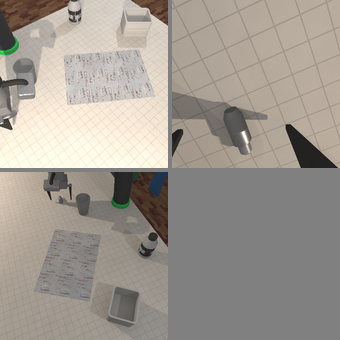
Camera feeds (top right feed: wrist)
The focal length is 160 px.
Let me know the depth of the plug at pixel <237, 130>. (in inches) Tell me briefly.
Its depth is about 5.7 inches.
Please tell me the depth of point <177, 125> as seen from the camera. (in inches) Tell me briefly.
Approximately 6.3 inches.
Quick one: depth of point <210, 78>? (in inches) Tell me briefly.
The depth is 5.9 inches.
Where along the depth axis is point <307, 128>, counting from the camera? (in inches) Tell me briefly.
It's roughly 6.8 inches from the lens.
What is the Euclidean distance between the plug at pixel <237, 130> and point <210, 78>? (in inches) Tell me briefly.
Around 2.1 inches, point to point.
